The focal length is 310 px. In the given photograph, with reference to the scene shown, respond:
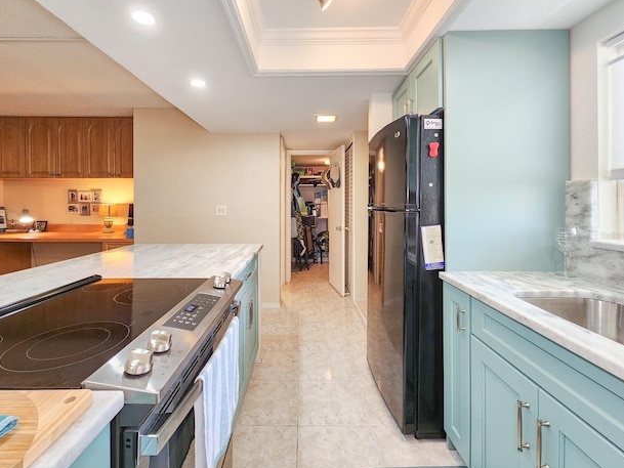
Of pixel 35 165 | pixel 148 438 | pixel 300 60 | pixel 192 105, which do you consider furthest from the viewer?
pixel 35 165

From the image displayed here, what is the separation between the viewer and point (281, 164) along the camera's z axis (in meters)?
3.91

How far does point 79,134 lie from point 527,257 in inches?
183

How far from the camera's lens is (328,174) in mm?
4912

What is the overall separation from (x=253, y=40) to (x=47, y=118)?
3357mm

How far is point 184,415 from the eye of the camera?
72cm

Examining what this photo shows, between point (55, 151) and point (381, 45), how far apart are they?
12.9 ft

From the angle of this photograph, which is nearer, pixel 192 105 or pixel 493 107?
pixel 493 107

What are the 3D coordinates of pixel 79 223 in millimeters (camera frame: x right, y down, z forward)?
(-3153, -137, 4141)

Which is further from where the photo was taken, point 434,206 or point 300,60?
point 300,60

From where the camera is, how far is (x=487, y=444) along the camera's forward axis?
3.91ft

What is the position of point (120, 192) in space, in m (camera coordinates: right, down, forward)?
(-2.58, -0.56, 4.12)

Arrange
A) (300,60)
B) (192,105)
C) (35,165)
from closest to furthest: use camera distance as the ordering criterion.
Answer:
(300,60) → (192,105) → (35,165)

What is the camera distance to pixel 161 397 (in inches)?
23.4

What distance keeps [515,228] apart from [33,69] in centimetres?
370

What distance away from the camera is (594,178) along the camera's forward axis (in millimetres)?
1428

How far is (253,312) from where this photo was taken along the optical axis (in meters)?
2.18

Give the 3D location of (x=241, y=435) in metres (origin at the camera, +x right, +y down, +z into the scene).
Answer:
(-0.38, 1.09, 1.64)

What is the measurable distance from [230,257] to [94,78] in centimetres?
215

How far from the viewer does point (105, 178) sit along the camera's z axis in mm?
3832

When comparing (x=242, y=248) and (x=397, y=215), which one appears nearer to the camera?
(x=397, y=215)

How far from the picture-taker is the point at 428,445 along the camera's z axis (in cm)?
157

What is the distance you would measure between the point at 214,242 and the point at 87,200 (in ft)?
6.51
